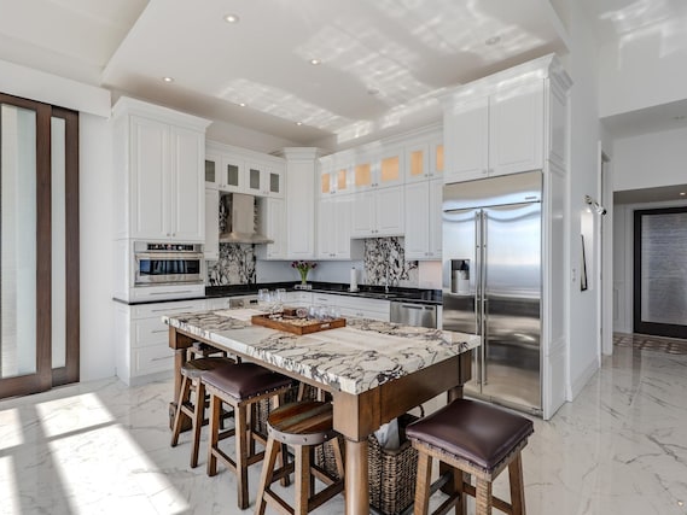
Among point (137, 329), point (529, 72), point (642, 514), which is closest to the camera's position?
point (642, 514)

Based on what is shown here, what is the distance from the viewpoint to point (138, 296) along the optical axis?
154 inches

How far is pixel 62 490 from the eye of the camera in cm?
216

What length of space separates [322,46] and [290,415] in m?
2.95

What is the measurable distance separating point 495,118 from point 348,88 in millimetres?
1615

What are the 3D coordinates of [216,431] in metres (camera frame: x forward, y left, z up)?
(2.26, 0.74, -1.02)

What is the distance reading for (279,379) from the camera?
2157 mm

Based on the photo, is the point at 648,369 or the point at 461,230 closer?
the point at 461,230

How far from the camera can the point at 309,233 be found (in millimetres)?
5531

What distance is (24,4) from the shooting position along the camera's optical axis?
3378mm

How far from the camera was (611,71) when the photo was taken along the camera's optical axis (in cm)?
430

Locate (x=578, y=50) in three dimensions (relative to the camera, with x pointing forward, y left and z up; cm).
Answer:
(366, -222, 196)

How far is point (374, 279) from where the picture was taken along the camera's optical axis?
541cm

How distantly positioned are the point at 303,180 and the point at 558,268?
3514 mm

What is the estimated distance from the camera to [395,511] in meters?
1.86

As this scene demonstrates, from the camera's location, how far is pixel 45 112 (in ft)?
12.0

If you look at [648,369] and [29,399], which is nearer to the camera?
[29,399]

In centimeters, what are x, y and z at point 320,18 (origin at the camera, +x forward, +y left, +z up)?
(290, 17, 180)

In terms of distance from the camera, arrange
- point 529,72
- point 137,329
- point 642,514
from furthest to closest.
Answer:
point 137,329 > point 529,72 > point 642,514

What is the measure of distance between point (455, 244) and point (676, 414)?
2.28 m

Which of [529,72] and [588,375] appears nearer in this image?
[529,72]

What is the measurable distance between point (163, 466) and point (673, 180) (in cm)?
634

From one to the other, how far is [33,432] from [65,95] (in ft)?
10.0
